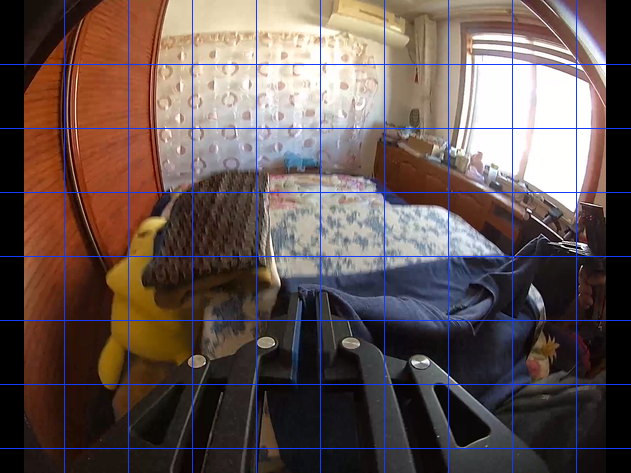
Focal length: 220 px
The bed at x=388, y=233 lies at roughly 45.7 centimeters from the camera.
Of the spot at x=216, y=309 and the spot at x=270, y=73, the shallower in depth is the spot at x=216, y=309.
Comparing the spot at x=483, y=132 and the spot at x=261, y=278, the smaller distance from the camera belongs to the spot at x=261, y=278.
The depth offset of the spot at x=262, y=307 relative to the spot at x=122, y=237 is -35.3 centimeters.
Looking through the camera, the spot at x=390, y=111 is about 201.5 centimeters away.
